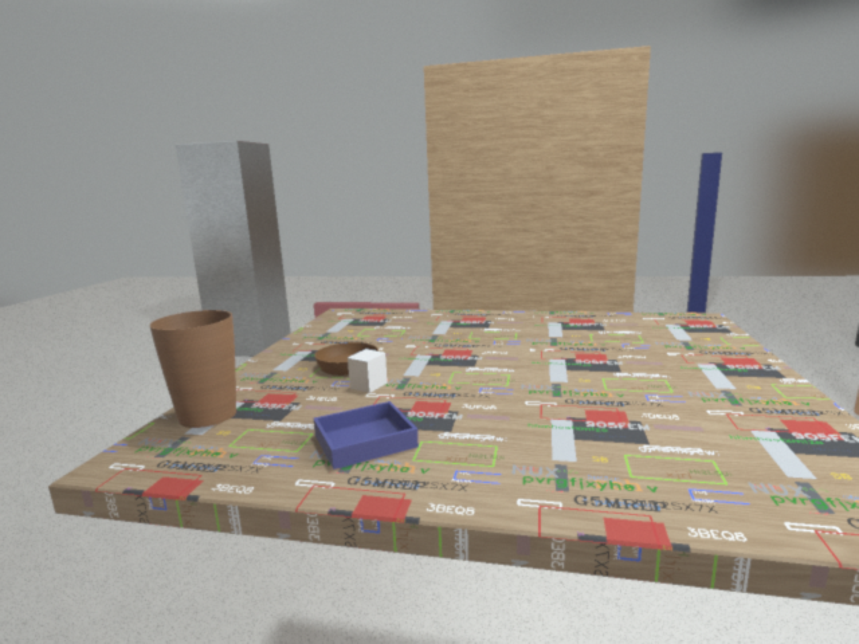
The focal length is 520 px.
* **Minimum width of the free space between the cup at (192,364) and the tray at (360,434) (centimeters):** 11 centimetres
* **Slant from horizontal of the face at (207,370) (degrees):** 85 deg
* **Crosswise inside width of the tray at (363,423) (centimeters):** 6 centimetres
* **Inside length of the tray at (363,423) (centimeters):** 7 centimetres
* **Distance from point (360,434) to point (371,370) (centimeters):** 11 centimetres
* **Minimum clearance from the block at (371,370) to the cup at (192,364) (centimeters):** 12 centimetres
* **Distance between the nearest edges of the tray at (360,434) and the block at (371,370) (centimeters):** 7 centimetres
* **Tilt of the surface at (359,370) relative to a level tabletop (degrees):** 90 deg
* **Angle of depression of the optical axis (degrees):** 15 deg
